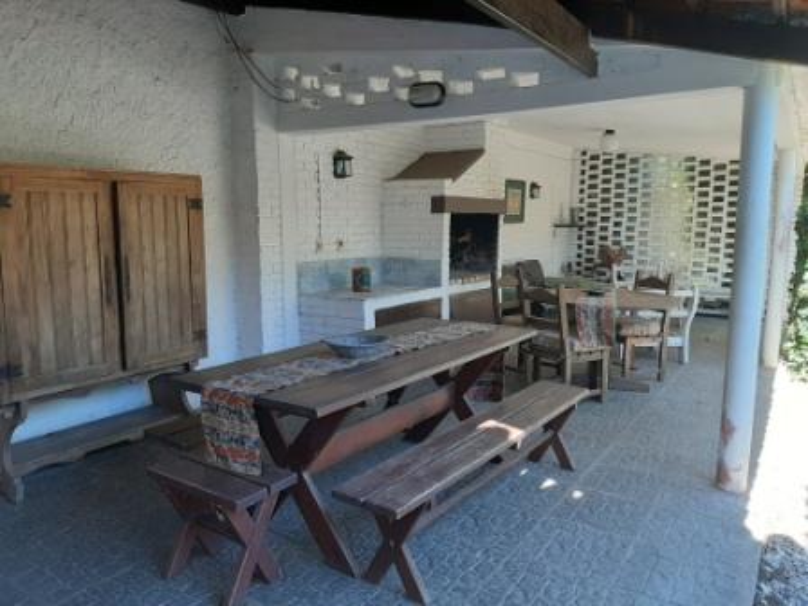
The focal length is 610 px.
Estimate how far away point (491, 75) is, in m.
3.634
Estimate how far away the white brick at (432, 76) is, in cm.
418.3
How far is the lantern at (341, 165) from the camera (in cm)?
517.4
